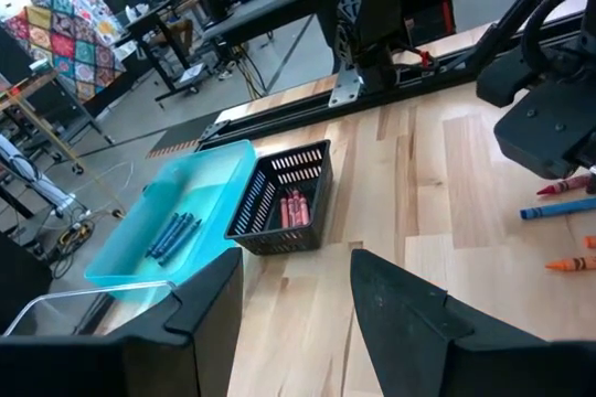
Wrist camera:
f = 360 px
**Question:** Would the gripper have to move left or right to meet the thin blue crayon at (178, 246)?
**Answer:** left

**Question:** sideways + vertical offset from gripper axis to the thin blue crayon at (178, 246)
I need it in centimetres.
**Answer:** left by 14.2 cm, then down by 18.9 cm

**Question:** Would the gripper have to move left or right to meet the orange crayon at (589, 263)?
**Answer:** right

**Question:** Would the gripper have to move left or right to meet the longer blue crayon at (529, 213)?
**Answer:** right

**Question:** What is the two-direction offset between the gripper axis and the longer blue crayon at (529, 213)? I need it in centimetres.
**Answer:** right by 22.3 cm, then down by 6.1 cm

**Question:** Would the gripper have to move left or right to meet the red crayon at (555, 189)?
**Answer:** right

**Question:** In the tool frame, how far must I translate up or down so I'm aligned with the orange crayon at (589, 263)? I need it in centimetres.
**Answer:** down by 7.8 cm

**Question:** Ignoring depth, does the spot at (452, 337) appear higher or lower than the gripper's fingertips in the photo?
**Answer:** lower

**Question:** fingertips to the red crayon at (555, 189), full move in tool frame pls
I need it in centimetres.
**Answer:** right by 25.2 cm, then down by 4.3 cm, then forward by 21.0 cm

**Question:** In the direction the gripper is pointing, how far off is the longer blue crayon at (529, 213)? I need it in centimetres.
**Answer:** ~19.6 cm

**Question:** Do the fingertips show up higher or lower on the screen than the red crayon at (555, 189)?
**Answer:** lower

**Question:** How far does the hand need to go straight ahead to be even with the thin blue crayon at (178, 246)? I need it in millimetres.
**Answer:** ~382 mm

